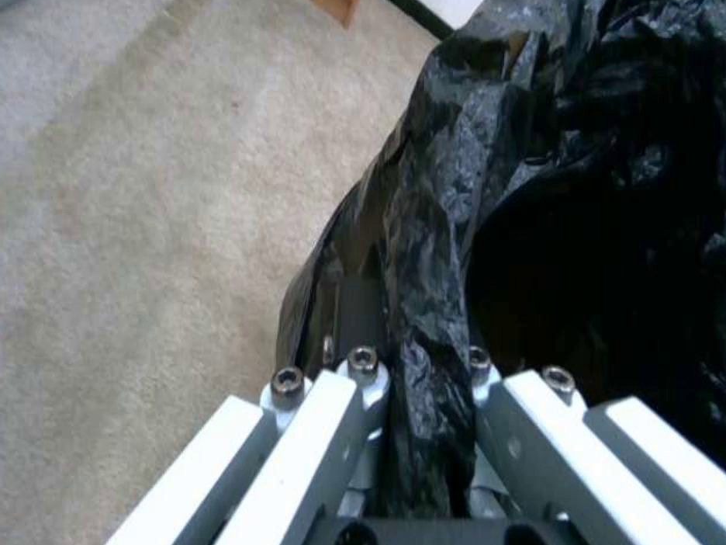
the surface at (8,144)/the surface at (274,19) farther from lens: the surface at (274,19)
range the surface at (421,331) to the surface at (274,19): 859 millimeters
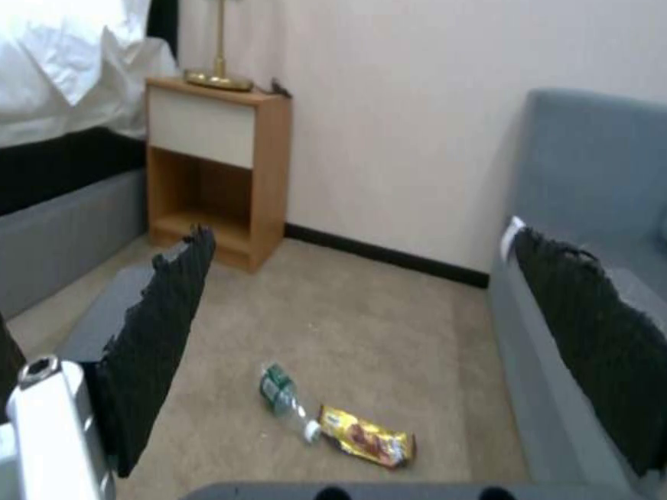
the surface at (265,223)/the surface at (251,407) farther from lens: the surface at (265,223)
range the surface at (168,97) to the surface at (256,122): 294 millimeters
